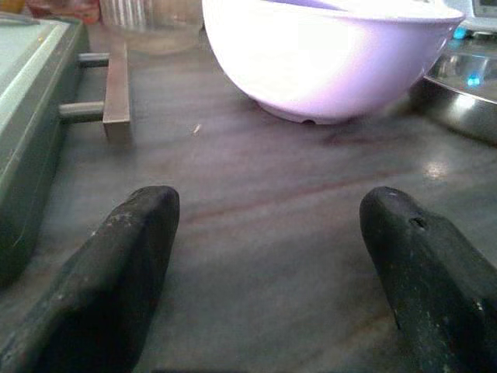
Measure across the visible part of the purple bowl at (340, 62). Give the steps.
True span ≈ 10.9 cm
Endpoints: (218, 62), (435, 62)
Span in pixels = 435 - 218 = 217 px
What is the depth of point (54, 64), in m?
0.162
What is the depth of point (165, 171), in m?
0.129
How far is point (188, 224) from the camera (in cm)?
10.6
